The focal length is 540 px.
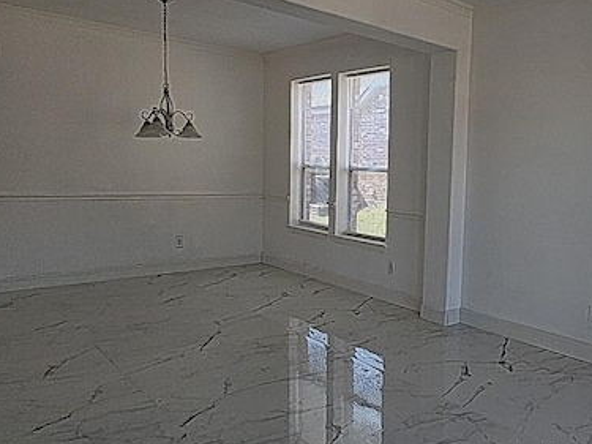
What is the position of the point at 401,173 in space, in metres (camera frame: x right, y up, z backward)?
(0.99, 0.46, -4.98)

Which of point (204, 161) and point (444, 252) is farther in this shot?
point (204, 161)

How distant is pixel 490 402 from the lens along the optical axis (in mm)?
3025

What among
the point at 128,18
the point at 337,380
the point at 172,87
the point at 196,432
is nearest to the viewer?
the point at 196,432

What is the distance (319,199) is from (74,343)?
3084 millimetres

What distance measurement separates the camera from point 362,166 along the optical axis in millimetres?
5596

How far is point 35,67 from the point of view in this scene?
5393 mm

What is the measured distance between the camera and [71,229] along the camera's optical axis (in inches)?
228

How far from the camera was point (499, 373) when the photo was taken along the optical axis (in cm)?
343

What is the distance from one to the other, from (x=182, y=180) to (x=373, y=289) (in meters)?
2.58

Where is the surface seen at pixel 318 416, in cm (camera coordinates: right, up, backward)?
(13, -102, -295)

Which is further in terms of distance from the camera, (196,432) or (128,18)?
(128,18)

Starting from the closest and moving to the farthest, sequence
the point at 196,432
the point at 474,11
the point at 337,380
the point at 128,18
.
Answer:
the point at 196,432
the point at 337,380
the point at 474,11
the point at 128,18

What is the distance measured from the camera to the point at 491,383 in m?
3.28

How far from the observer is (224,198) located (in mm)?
6748

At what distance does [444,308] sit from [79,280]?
3691mm

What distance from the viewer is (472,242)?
4362 millimetres

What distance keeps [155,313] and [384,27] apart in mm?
3009

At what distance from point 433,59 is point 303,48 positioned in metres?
2.07

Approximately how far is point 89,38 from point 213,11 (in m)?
1.60

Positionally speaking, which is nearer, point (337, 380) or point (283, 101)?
point (337, 380)

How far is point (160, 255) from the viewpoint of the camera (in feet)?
20.9

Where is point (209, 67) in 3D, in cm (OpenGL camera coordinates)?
(-99, 181, -641)
